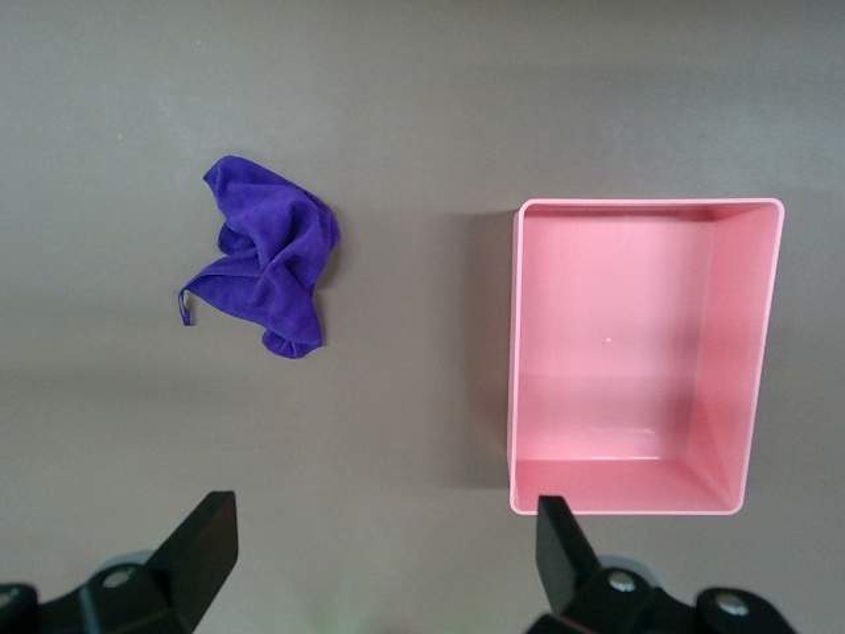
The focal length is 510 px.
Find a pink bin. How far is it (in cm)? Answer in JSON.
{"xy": [643, 296], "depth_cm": 57.7}
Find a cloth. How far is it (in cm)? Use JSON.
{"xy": [280, 234], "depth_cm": 53.6}
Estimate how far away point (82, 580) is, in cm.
68.4
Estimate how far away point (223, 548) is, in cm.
14.1
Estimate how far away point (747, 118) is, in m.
0.537
